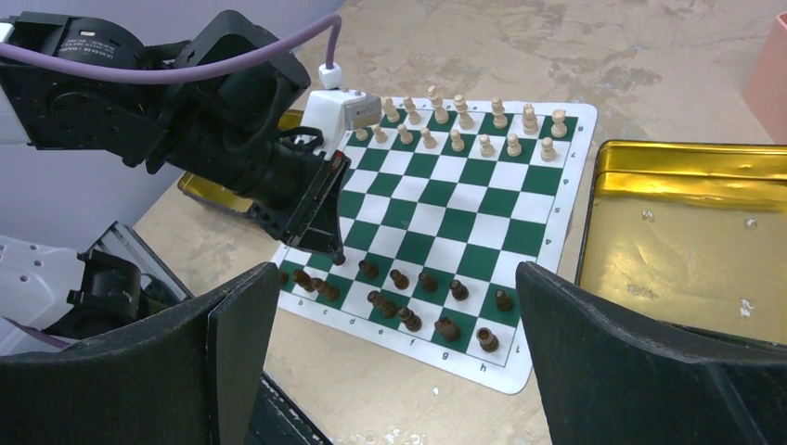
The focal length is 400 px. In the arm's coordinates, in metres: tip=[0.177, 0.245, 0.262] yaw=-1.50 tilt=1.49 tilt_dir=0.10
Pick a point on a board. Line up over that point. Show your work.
Board: at (449, 213)
Going straight down, the gripper lands at: (503, 399)
Offset right in the picture ~ -0.032 m
Offset up in the picture ~ 0.199 m
Picture right, in the arm's axes = (cos(yaw), sin(yaw)) = (cos(-1.50), sin(-1.50)) = (0.071, -0.997)
Picture up, in the arm's axes = (-sin(yaw), cos(yaw)) = (0.997, 0.071)
Move = offset right * picture right + offset up * picture up = -0.032 * (0.071, -0.997) + 0.199 * (0.997, 0.071) = (0.196, 0.046) m
New position = tip + move = (0.177, 0.245) + (0.196, 0.046) = (0.373, 0.291) m
Distance to move = sqrt(0.196**2 + 0.046**2) = 0.201 m
Lined up already (within 0.02 m)? 0.201 >= 0.02, so no
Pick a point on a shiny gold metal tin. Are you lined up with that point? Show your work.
Shiny gold metal tin: at (684, 260)
Going straight down, the gripper lands at: (503, 399)
Offset right in the picture ~ 0.172 m
Offset up in the picture ~ 0.100 m
Picture right, in the arm's axes = (cos(yaw), sin(yaw)) = (cos(-1.50), sin(-1.50)) = (0.071, -0.997)
Picture up, in the arm's axes = (-sin(yaw), cos(yaw)) = (0.997, 0.071)
Move = offset right * picture right + offset up * picture up = 0.172 * (0.071, -0.997) + 0.100 * (0.997, 0.071) = (0.112, -0.164) m
New position = tip + move = (0.177, 0.245) + (0.112, -0.164) = (0.289, 0.081) m
Distance to move = sqrt(0.112**2 + (-0.164)**2) = 0.199 m
Lined up (within 0.02 m)? 0.199 >= 0.02, so no
